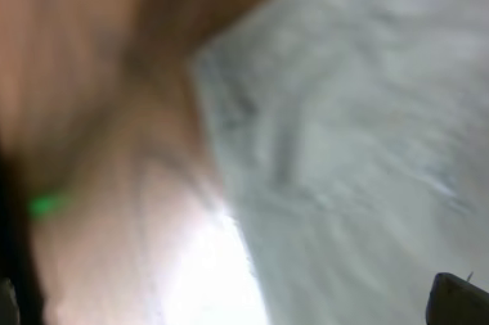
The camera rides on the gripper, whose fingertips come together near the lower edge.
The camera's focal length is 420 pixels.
The garment @ (416, 89) is located 6.2 inches from the end effector's fingertips.
